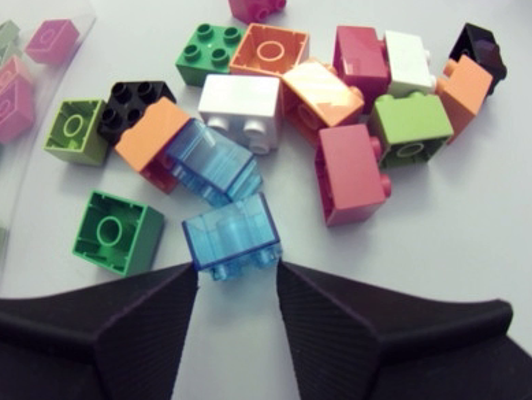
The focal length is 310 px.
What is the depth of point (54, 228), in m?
0.16
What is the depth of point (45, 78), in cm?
17.6
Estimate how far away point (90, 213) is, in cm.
13.3
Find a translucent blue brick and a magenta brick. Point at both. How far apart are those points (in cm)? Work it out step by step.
Translucent blue brick: at (231, 236), depth ~ 10.7 cm
Magenta brick: at (49, 47), depth ~ 17.0 cm
Offset in the image plane ~ 17.0 cm
Depth offset = 17.0 - 10.7 = 6.3 cm
Total distance = sqrt(offset in the image plane**2 + depth offset**2) = sqrt(17.0**2 + 6.3**2) = 18.1 cm
